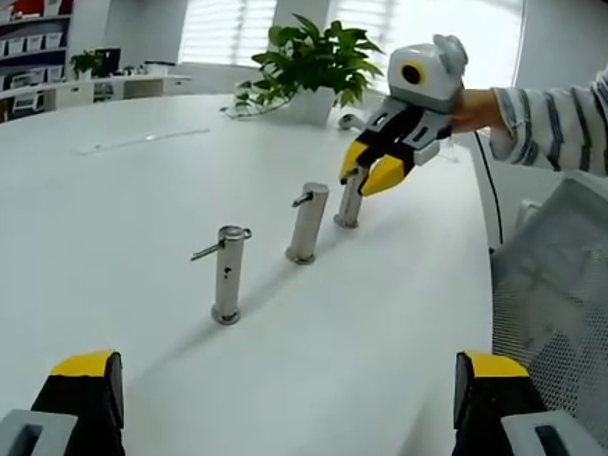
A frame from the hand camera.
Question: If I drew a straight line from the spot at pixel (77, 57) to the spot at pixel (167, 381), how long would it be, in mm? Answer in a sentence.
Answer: The distance is about 3504 mm.

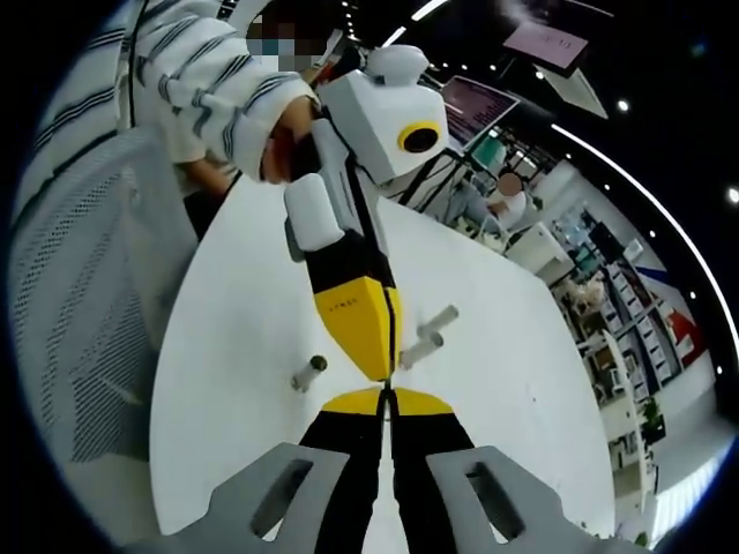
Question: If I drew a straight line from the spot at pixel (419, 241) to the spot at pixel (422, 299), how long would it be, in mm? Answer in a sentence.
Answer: The distance is about 164 mm.

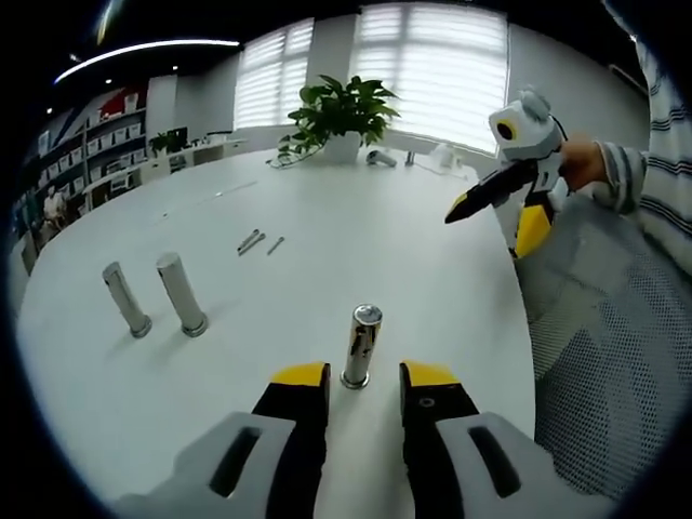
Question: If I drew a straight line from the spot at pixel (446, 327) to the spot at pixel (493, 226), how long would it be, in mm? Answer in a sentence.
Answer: The distance is about 353 mm.

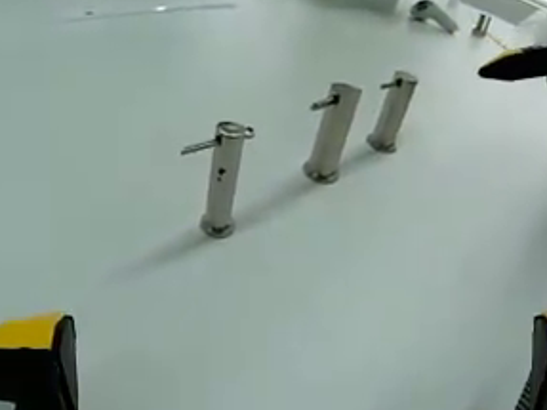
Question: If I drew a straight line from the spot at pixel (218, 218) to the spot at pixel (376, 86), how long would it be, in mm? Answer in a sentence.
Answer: The distance is about 302 mm.

